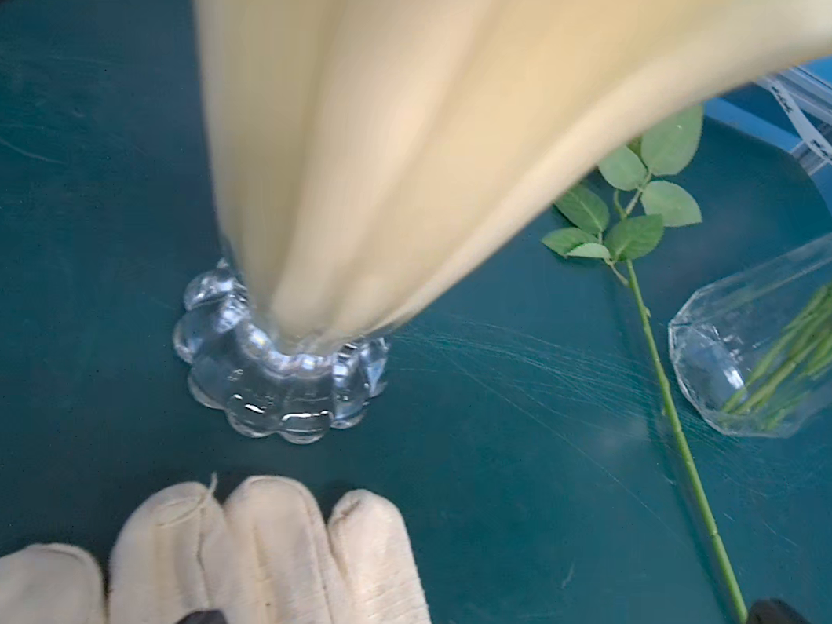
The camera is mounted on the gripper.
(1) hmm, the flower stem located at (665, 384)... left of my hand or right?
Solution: Right
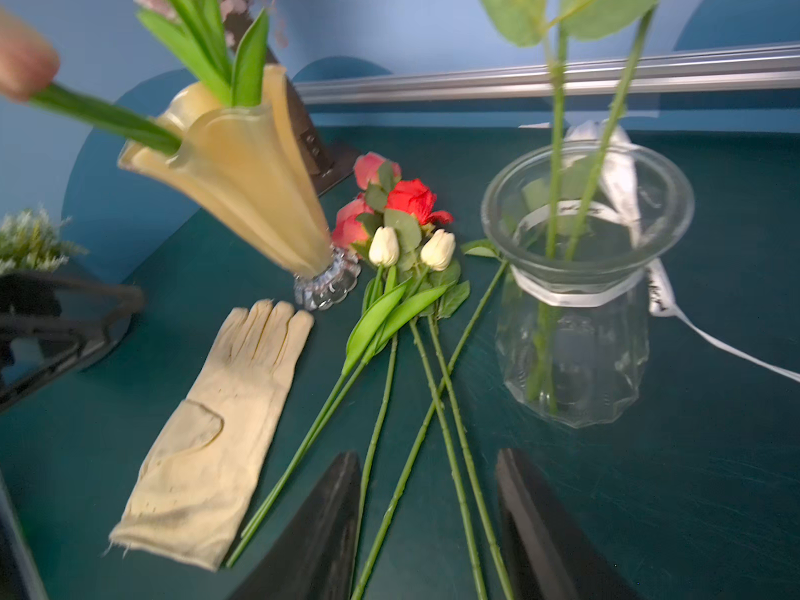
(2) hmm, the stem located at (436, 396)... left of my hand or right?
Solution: Right
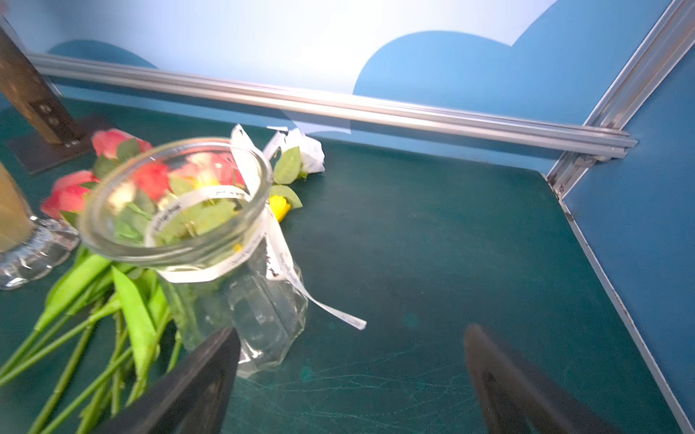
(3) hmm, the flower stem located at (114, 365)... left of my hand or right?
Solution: Left
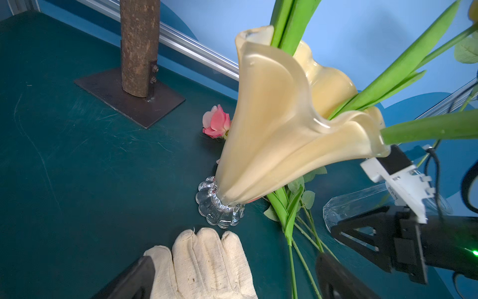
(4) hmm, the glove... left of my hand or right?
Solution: Left
